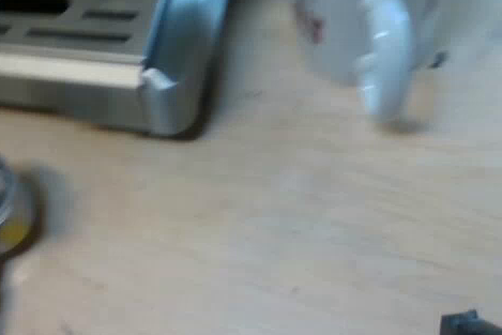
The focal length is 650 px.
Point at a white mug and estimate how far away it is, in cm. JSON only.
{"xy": [365, 21], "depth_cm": 33.8}
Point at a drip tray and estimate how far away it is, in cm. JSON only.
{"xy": [103, 46], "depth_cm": 37.6}
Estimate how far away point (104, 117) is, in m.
0.402
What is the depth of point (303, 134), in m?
0.390
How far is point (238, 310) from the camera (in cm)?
35.7
